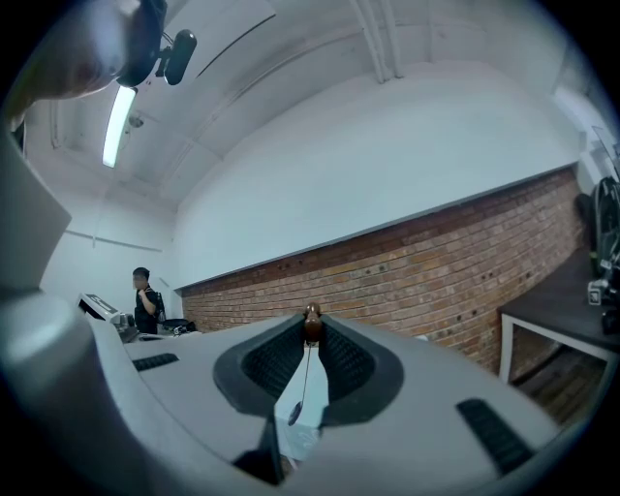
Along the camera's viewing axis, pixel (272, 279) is 114.3 centimeters out.
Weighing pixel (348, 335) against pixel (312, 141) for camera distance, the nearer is pixel (348, 335).
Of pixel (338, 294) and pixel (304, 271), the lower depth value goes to pixel (338, 294).
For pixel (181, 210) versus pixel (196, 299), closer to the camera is pixel (196, 299).
